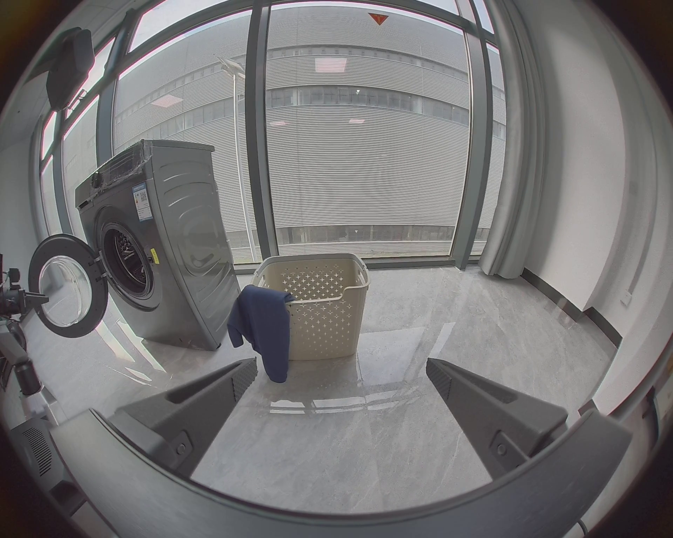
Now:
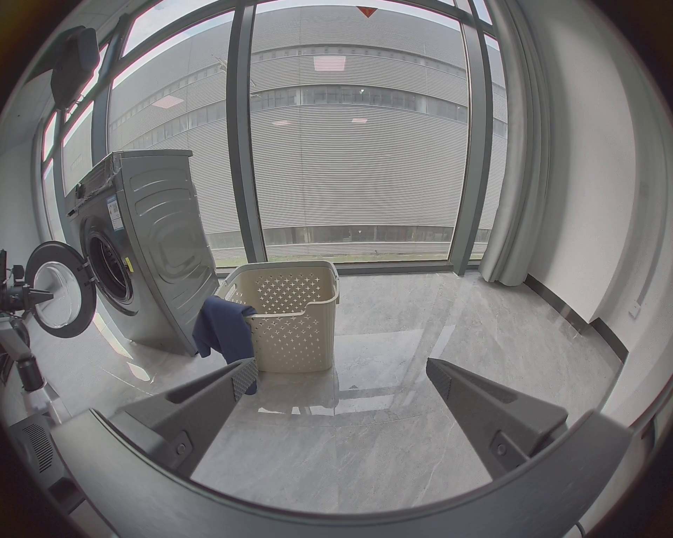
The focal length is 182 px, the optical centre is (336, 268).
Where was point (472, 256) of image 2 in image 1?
[472, 252]
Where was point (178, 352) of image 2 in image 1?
[200, 346]
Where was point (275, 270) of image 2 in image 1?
[300, 262]
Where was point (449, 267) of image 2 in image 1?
[451, 262]
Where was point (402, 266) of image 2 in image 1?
[408, 261]
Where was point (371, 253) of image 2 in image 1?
[378, 249]
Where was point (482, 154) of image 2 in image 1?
[482, 156]
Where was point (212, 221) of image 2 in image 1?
[224, 218]
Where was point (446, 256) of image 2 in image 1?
[448, 252]
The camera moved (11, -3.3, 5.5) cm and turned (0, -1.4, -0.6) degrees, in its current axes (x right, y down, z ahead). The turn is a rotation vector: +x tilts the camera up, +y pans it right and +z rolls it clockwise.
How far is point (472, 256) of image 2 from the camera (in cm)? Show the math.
Match in image 1: (472, 252)
Lens distortion: too large to triangulate
Depth: about 127.4 cm
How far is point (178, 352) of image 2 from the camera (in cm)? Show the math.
Match in image 1: (200, 346)
Lens distortion: too large to triangulate
Depth: about 60.4 cm
